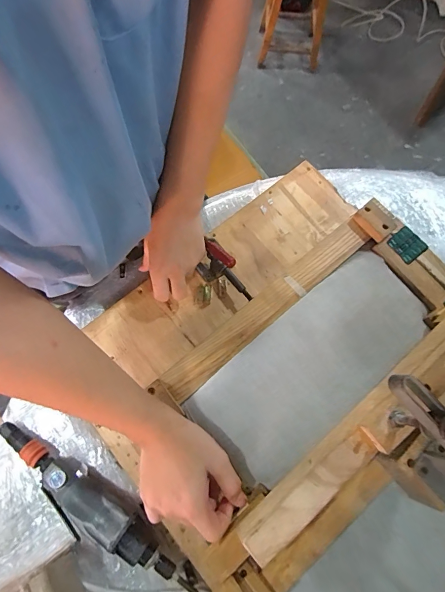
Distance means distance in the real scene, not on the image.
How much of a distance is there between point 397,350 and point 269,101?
162.2 cm

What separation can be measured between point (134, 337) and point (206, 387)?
0.14 m

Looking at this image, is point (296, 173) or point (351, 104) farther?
point (351, 104)

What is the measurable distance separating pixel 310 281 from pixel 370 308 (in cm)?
9.1

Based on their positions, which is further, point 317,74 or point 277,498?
point 317,74

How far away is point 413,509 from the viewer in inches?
19.00

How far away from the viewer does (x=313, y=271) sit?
527 millimetres

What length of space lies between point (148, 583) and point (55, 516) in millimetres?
148

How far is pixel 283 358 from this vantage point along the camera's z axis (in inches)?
18.56

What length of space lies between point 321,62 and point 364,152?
0.62 metres

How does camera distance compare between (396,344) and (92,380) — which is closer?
(92,380)

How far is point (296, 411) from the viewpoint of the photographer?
17.84 inches

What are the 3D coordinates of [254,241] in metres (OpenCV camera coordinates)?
(0.053, -0.090, 0.582)

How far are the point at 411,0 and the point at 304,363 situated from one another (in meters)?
2.44

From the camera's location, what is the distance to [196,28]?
31.2 centimetres

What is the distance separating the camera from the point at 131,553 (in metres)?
0.42

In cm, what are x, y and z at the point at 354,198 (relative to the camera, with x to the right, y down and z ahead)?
(24.1, -17.9, 65.0)

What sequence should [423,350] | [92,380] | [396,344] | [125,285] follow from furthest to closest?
[125,285] > [396,344] > [423,350] > [92,380]

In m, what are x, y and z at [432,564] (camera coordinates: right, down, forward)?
(0.277, 0.355, 0.469)

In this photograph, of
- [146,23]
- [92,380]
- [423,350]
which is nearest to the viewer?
[146,23]

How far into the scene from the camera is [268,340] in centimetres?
48.0

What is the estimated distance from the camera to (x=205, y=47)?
1.065ft

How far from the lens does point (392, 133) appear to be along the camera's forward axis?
1700mm
